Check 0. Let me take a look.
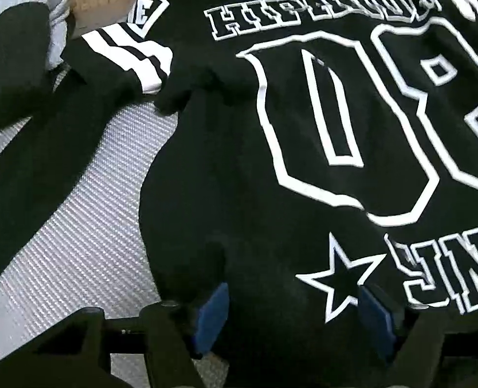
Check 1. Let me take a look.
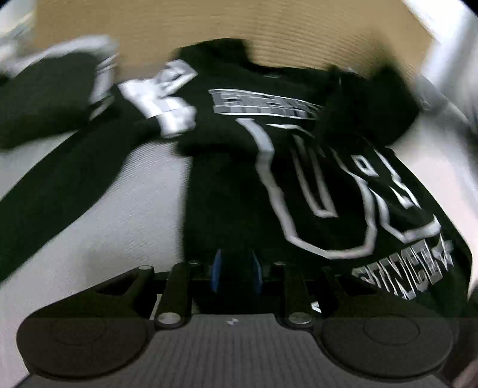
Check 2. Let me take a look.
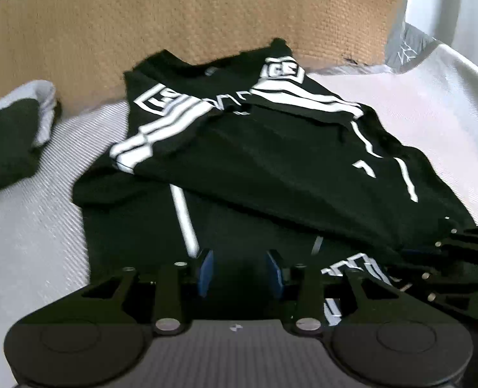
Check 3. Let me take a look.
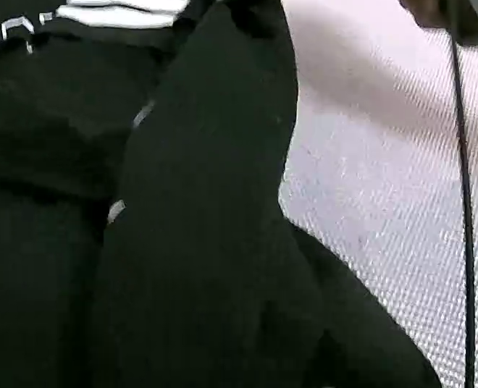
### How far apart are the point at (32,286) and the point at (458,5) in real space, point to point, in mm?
283 mm

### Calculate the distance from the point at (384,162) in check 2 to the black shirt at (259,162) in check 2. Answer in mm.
180 mm

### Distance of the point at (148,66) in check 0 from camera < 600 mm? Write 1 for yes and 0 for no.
1

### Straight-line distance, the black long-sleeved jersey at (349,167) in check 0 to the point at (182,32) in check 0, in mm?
236 mm

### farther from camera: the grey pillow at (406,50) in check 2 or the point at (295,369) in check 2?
the grey pillow at (406,50) in check 2

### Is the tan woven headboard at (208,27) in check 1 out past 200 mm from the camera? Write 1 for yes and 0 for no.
1

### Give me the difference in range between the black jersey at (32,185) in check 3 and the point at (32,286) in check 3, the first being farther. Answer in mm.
44 mm

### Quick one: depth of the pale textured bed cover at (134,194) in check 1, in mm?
213 mm

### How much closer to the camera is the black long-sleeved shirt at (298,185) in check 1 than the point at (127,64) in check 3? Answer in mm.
150 mm

